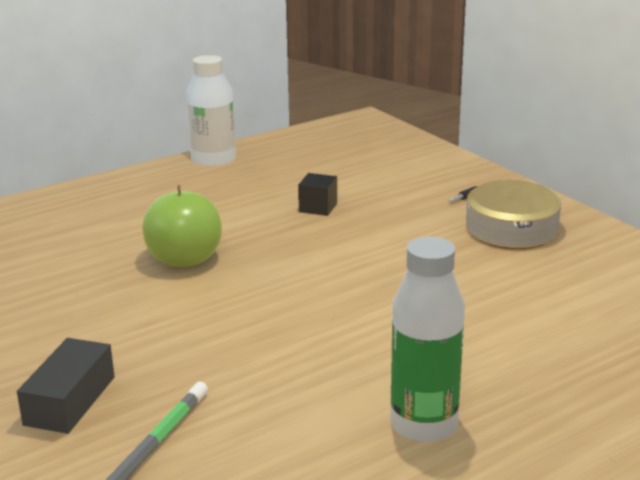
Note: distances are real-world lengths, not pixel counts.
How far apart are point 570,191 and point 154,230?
1.904 feet

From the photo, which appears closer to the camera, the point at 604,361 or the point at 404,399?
the point at 404,399

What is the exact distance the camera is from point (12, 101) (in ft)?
4.067

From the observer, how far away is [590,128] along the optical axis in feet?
3.925

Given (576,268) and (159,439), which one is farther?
(576,268)

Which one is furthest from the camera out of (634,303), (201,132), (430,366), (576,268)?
(201,132)

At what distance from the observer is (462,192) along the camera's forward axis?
1025 millimetres

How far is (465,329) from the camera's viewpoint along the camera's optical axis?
812 millimetres

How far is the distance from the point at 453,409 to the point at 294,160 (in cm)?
49.6

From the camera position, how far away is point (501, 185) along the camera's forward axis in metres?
0.973

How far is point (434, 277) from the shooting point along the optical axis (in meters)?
0.643

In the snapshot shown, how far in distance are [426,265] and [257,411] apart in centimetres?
17.1

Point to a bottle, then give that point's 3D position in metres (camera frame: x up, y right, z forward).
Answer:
(210,113), at (0.133, -0.115, 1.088)

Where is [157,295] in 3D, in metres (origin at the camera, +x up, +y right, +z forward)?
(-0.046, -0.136, 0.866)

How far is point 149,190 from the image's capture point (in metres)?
1.059

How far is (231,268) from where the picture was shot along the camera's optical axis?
90.7 centimetres

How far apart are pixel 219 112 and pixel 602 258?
16.68 inches

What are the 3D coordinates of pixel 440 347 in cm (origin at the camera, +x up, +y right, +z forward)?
(-6.8, 7.6, 65.5)
